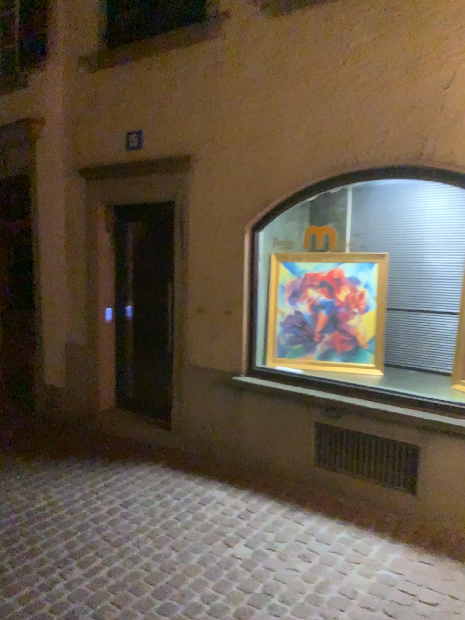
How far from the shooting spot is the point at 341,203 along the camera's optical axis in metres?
4.13

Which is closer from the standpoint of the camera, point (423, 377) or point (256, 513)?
point (256, 513)

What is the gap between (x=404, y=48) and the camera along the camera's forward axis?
3045 mm

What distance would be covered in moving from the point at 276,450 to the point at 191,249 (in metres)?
1.65

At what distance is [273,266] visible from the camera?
160 inches

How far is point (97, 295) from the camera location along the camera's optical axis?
4.81 metres

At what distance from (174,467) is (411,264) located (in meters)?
2.41

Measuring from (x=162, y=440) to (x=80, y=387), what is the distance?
3.54ft

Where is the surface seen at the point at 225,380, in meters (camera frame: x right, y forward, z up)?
(-0.05, 3.97, -0.59)

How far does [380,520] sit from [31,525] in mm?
2111

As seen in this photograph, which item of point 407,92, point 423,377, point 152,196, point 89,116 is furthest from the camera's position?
point 89,116

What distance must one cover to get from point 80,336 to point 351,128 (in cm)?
308

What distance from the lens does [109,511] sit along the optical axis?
3299mm

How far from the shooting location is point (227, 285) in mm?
3916

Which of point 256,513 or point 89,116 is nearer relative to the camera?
point 256,513

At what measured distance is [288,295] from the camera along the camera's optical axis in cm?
409

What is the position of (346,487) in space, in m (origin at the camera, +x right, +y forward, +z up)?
(0.76, 3.43, -1.21)

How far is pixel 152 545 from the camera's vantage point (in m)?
2.91

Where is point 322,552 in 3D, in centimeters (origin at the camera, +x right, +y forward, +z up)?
(49, 281, -134)

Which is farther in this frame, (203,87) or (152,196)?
(152,196)

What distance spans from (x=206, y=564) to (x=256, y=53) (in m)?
3.26

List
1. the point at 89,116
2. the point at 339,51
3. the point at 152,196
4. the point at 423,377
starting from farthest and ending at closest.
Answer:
the point at 89,116 > the point at 152,196 > the point at 423,377 > the point at 339,51

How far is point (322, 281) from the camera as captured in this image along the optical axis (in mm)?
4023
